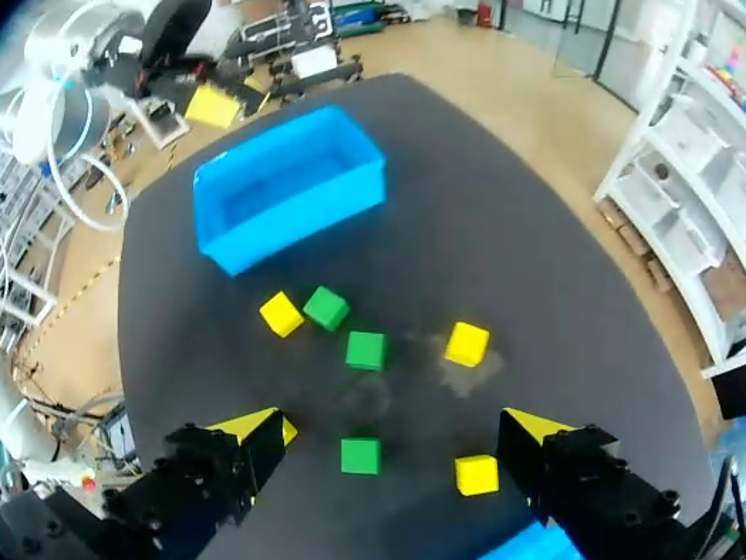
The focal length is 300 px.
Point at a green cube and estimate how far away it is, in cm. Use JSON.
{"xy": [324, 307], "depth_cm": 28.1}
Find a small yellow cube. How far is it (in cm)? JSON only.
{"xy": [466, 347], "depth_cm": 26.0}
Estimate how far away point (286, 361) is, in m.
0.291
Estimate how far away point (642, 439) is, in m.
0.232
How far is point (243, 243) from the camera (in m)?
0.289
